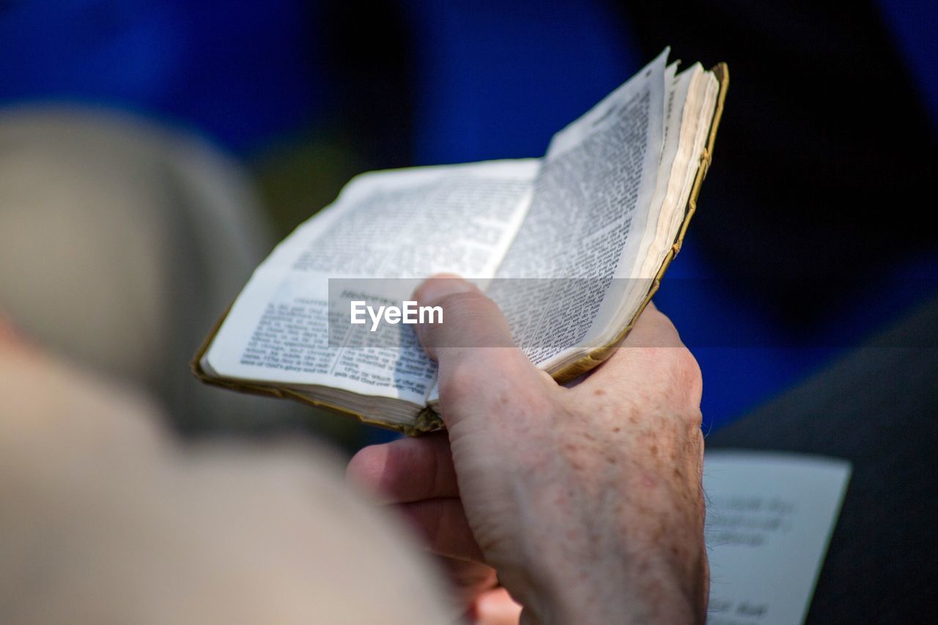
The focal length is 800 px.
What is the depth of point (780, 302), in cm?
38.0
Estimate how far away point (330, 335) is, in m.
0.237
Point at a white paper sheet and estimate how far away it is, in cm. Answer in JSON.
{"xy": [767, 532], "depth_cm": 28.2}
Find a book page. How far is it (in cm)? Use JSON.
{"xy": [369, 250], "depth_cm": 26.1}
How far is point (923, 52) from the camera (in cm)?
32.4
